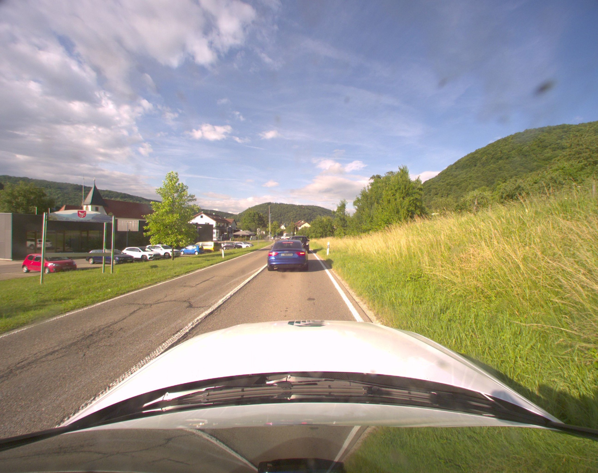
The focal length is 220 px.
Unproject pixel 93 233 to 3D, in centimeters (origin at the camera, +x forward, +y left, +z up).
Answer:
(3193, 2991, 28)

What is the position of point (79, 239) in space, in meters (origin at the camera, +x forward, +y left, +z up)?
(30.03, 30.01, -0.62)

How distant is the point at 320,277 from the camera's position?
8311mm

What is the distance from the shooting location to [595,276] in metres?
2.72

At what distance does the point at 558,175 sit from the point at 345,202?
29.9 m

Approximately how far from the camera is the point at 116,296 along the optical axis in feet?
19.6

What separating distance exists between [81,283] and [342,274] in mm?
10765

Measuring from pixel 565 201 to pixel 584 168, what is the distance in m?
45.2

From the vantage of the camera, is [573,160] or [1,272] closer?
[1,272]

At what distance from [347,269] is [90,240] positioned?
3711 centimetres

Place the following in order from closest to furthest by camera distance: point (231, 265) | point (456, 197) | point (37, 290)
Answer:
1. point (37, 290)
2. point (231, 265)
3. point (456, 197)

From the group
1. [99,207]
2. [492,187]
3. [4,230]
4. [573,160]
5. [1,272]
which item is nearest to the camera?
[1,272]

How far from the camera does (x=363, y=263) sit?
9.84 meters

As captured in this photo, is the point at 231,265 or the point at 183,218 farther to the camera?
the point at 183,218

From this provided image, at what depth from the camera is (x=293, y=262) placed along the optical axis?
29.9ft

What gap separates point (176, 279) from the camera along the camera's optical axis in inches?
331

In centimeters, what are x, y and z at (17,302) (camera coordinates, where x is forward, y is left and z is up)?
(639, 816, -190)

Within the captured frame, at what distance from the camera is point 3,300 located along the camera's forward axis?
22.2ft

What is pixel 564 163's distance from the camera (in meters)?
33.4

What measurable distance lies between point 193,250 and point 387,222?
29.1 m

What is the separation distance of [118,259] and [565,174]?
5883 centimetres

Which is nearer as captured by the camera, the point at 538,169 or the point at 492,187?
the point at 538,169

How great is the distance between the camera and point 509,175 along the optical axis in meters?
57.8
